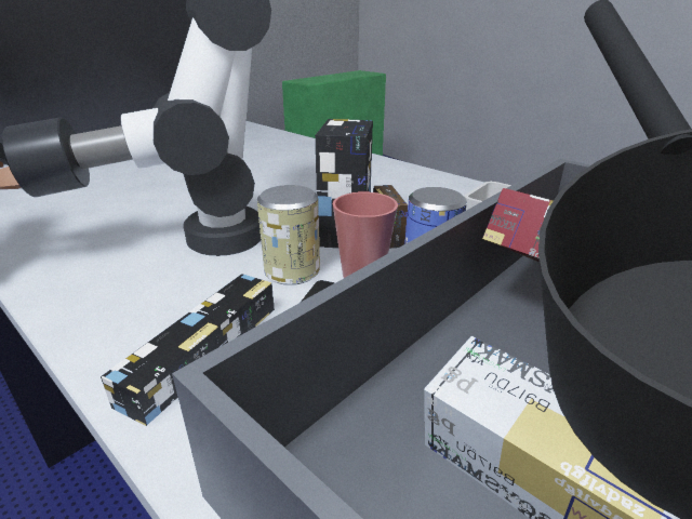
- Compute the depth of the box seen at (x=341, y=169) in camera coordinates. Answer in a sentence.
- The distance from the camera to the box seen at (x=341, y=169) comes out to 23.8in.
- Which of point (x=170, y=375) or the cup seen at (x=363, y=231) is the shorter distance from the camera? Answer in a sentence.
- Of the two, point (x=170, y=375) and the cup seen at (x=363, y=231), the one nearest the camera is point (x=170, y=375).
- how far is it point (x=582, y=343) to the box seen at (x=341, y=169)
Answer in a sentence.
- The distance from point (x=582, y=343) to the box seen at (x=341, y=169) is 17.4in.
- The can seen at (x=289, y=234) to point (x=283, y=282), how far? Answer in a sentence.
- A string stretched from the can seen at (x=289, y=234) to point (x=283, y=282) would measure 2.7in.
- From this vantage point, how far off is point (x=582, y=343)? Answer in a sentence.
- The distance from the camera to point (x=582, y=343) comes out to 8.2in.
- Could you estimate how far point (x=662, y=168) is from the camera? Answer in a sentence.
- The distance from the camera to point (x=662, y=168) is 11.5in.
